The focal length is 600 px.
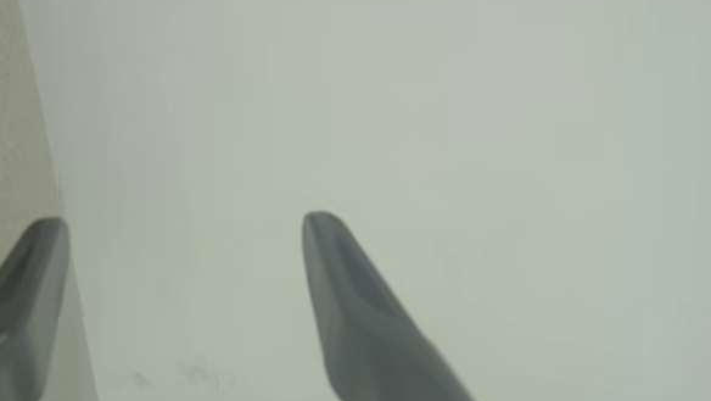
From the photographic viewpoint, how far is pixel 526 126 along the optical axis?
746 millimetres

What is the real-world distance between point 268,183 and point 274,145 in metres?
0.06

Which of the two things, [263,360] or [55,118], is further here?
[263,360]

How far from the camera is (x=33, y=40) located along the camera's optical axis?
56.3cm

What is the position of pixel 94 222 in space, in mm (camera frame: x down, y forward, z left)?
(28, 715, 328)

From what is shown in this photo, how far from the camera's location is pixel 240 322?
0.87 metres

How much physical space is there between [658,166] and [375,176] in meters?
0.34

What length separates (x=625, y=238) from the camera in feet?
2.89

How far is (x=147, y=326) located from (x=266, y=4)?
50.5cm

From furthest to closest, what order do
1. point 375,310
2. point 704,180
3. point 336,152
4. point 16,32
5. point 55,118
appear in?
point 704,180 → point 336,152 → point 55,118 → point 16,32 → point 375,310

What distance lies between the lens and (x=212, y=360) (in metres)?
0.91

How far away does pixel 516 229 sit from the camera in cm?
84.3

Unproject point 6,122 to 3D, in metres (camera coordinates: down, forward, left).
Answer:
(-0.046, 0.313, 0.200)

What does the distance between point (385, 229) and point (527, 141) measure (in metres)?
0.20

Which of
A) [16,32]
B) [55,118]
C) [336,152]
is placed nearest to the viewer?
[16,32]

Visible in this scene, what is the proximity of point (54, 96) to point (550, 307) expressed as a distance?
2.421ft

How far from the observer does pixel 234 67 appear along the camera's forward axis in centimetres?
62.8

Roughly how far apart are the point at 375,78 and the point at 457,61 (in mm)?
86

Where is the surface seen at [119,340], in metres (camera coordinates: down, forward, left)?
(0.212, 0.852, 0.349)

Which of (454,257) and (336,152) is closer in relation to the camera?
(336,152)

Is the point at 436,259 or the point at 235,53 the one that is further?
the point at 436,259

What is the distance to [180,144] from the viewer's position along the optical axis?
26.49 inches

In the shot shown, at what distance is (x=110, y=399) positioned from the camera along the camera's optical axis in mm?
921
